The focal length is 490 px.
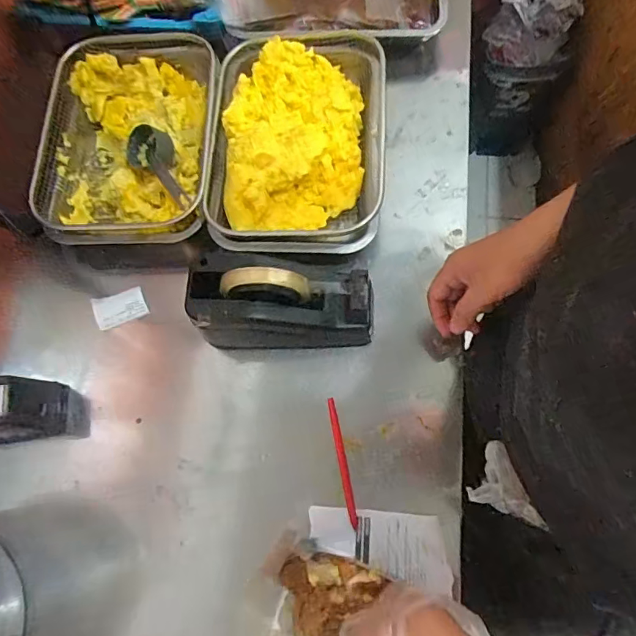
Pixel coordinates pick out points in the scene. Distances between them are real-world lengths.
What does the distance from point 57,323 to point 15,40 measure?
0.488 meters

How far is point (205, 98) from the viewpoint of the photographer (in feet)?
2.204

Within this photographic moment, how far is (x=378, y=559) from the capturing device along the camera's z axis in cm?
49.9

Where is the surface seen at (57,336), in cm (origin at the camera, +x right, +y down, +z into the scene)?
(-51.5, 3.6, 97.3)

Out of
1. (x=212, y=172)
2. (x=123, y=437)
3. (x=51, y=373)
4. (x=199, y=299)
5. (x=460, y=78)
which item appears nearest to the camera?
(x=199, y=299)

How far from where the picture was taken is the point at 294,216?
1.972 ft

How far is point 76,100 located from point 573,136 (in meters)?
1.157

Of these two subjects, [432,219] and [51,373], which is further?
[51,373]

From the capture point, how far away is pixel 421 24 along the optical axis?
2.212 feet

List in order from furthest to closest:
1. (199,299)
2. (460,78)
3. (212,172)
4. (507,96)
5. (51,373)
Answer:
(507,96)
(51,373)
(460,78)
(212,172)
(199,299)

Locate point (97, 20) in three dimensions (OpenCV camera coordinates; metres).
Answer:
(-0.310, -0.419, 0.692)

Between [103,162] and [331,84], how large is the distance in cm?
32.1

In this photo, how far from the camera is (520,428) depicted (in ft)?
1.288

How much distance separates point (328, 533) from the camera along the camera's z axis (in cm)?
50.7

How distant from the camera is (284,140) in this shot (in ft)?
1.887

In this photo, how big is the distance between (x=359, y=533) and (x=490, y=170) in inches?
52.60

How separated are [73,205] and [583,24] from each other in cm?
123.1

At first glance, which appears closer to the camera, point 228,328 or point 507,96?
point 228,328

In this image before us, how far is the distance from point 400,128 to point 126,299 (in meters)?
0.413

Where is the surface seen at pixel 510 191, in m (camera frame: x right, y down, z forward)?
(0.594, -0.391, 1.514)

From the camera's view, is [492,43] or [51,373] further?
[492,43]

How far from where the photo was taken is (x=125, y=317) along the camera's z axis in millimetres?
598

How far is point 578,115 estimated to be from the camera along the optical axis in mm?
1214
